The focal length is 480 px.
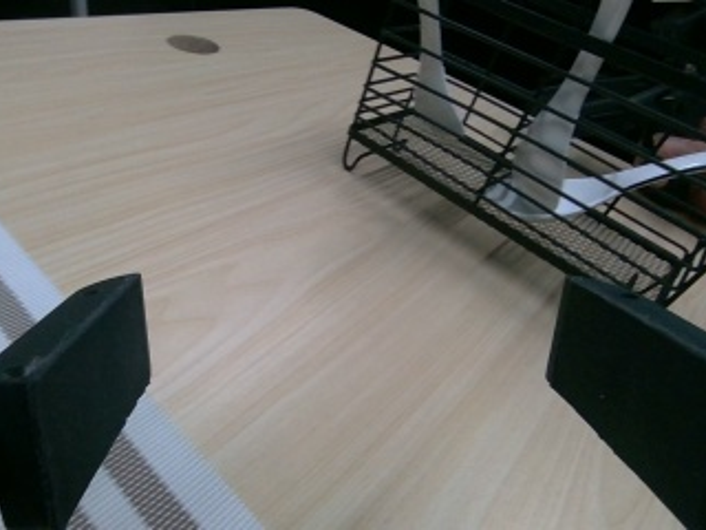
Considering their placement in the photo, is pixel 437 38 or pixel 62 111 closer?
pixel 437 38

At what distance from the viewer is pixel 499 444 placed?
201mm

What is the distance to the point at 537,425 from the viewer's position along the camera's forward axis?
8.48 inches

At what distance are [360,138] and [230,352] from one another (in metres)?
0.17

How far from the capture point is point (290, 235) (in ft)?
0.88

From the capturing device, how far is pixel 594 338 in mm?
90

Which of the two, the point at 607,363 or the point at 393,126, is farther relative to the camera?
the point at 393,126

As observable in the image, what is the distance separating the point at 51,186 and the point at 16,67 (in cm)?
15.9

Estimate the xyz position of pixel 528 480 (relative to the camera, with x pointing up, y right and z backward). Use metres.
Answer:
(-0.084, 0.068, -0.193)

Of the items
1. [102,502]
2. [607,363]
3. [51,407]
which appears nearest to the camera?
[51,407]

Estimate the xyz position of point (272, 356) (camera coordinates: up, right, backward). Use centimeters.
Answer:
(-3.9, -3.5, -20.1)

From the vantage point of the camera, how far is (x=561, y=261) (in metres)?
0.26

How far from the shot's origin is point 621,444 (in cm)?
8.5

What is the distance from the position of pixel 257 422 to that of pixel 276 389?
17mm

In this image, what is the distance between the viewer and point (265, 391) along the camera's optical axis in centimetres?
18.8

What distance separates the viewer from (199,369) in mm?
186

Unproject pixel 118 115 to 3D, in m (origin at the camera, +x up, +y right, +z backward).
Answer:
(0.102, -0.161, -0.313)

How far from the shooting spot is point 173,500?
0.485ft

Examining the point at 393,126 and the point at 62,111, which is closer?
the point at 62,111

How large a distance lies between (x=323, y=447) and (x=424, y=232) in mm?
165

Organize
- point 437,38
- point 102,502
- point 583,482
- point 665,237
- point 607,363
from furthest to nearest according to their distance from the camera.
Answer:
point 665,237, point 437,38, point 583,482, point 102,502, point 607,363

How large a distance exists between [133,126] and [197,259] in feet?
0.45

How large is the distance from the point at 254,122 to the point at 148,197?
0.424 ft
